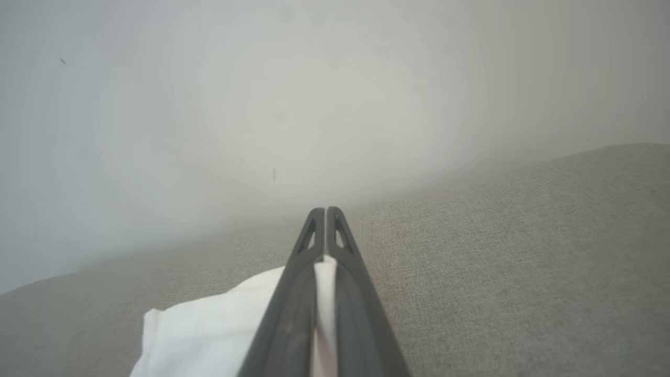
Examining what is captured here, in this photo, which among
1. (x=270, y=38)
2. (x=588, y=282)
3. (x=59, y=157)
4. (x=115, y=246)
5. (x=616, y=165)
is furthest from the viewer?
(x=115, y=246)

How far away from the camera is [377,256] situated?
0.217 meters

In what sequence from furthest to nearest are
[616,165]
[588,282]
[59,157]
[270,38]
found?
[59,157] → [270,38] → [616,165] → [588,282]

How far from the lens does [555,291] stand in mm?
151

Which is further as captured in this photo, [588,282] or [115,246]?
[115,246]

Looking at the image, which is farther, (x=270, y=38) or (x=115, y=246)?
(x=115, y=246)

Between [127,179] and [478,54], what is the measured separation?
20.95 inches

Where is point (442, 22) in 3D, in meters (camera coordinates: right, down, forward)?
(0.116, -0.206, 0.277)

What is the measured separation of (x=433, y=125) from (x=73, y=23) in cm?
45.9

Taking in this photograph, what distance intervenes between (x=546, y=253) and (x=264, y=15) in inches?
13.62

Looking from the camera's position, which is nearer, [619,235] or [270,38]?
[619,235]

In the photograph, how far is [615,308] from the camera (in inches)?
5.26

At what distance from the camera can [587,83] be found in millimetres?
307

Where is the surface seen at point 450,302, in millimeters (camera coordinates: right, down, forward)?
(75, 62, 166)

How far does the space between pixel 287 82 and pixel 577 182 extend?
1.045 feet

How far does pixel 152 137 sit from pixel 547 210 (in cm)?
47.3

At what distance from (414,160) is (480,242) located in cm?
20.6

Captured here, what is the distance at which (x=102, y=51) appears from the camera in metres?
0.294

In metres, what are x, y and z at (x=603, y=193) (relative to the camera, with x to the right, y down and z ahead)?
(0.214, -0.012, 0.196)

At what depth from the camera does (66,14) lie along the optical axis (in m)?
0.270

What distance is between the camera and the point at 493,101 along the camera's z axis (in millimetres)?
326

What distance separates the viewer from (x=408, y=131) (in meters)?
0.352

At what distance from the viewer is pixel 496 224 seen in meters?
0.205
